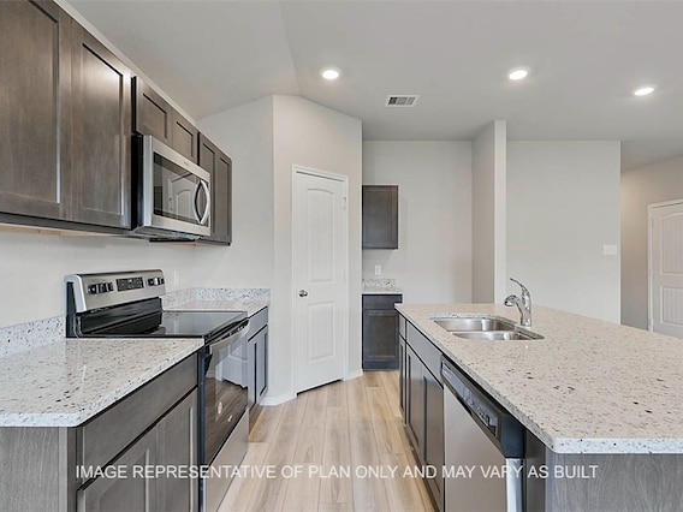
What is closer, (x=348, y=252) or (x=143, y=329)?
(x=143, y=329)

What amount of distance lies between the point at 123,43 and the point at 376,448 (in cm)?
294

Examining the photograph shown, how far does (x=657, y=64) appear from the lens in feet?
9.53

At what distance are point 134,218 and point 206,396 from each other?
2.79 ft

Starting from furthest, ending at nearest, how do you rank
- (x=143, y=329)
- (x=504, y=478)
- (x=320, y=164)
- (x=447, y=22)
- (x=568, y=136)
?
(x=568, y=136) > (x=320, y=164) > (x=447, y=22) > (x=143, y=329) > (x=504, y=478)

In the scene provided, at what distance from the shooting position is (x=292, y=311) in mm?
3395

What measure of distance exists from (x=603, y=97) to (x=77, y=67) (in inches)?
157

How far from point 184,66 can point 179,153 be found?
0.85 m

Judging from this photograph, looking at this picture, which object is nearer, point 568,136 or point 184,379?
point 184,379

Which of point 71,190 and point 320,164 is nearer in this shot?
point 71,190

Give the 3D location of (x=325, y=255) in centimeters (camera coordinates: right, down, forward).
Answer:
(-16, -1, 372)

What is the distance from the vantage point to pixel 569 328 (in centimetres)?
187

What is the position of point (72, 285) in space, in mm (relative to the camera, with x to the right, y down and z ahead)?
(-1203, 132, 1736)

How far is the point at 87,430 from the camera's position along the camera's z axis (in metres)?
0.94

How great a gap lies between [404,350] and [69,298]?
1.88 meters

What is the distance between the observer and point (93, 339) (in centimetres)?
167

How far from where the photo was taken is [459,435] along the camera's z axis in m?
1.37

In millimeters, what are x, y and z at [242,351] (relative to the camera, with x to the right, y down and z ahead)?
(-596, 573, 2338)

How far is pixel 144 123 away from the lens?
5.98ft

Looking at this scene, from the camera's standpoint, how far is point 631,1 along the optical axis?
7.13 ft

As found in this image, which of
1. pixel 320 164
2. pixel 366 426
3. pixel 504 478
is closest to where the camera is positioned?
pixel 504 478

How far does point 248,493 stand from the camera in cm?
207

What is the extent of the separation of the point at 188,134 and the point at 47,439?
189 centimetres
